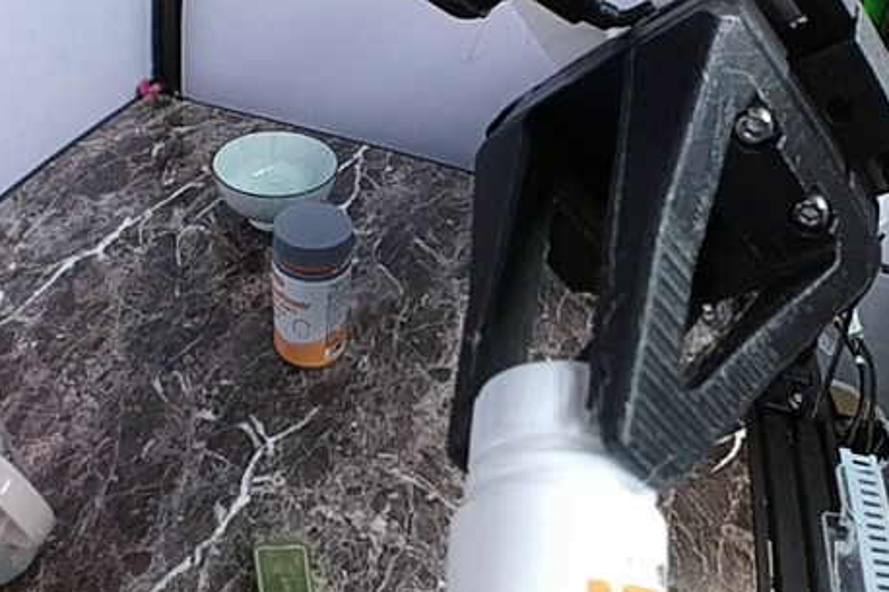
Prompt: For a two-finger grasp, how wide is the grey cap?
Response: 5.0 cm

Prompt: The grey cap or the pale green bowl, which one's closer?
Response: The grey cap

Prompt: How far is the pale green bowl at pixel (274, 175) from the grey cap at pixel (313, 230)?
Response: 21.3 cm

